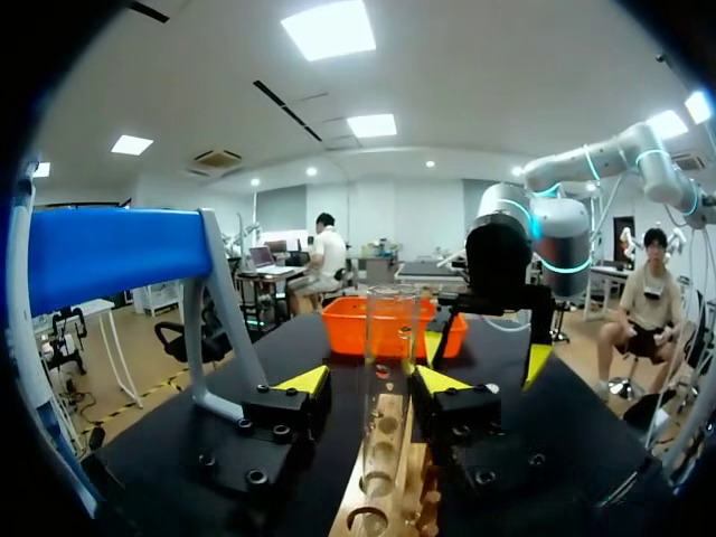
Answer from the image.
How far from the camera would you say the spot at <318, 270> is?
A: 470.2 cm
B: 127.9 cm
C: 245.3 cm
C
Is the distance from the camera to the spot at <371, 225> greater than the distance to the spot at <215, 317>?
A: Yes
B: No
A
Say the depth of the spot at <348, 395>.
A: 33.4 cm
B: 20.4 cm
A
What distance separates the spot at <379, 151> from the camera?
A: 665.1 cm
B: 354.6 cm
B
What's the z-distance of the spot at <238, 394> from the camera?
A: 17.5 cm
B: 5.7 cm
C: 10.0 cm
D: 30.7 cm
D
